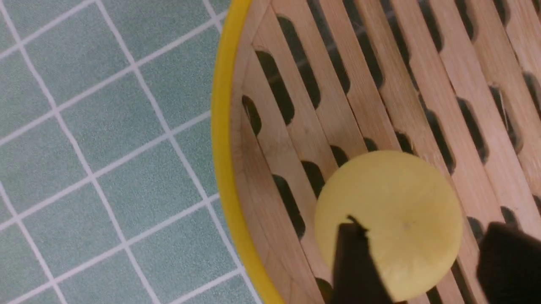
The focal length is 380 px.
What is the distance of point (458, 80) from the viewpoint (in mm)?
164

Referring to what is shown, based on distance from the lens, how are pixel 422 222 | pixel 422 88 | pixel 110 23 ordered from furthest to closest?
pixel 110 23, pixel 422 88, pixel 422 222

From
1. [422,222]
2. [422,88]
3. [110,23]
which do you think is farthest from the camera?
[110,23]

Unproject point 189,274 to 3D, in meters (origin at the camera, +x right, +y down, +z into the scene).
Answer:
(-0.043, 0.062, 0.201)

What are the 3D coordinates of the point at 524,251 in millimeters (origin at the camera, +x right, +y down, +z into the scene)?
(66, 25, 99)

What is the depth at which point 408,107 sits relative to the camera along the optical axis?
0.546 feet

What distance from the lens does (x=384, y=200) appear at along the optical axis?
0.134 meters

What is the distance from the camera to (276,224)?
0.563 ft

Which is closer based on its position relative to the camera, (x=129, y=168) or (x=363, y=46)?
(x=363, y=46)

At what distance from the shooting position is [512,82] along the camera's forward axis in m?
0.162

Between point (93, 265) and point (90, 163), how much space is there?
5.4cm

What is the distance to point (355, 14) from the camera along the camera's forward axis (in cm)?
16.5

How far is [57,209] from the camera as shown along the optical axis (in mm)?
204

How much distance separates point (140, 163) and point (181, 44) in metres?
0.065

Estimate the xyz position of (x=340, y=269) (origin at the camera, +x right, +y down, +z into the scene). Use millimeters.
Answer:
(16, 27, 90)

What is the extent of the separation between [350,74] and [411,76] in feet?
0.086

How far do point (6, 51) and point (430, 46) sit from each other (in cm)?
21.2

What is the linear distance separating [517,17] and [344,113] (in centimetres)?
8.1

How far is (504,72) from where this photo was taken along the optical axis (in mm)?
162

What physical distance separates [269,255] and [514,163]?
11.3 cm

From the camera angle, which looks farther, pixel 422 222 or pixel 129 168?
pixel 129 168

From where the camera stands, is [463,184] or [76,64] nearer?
[463,184]

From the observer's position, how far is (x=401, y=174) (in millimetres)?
137
